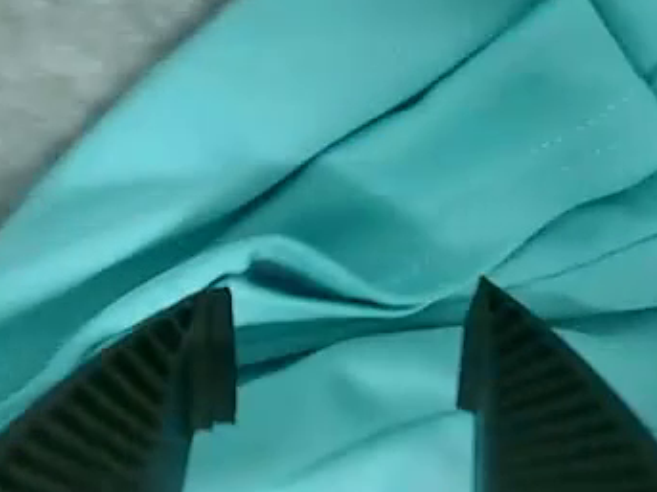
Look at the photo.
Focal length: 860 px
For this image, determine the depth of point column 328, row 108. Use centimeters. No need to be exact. 17 cm
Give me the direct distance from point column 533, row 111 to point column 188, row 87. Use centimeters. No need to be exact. 7 cm
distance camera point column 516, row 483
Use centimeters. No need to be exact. 9 cm
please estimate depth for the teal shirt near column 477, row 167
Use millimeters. 174 mm
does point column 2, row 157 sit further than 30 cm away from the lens No
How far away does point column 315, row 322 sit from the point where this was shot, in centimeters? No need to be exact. 19 cm
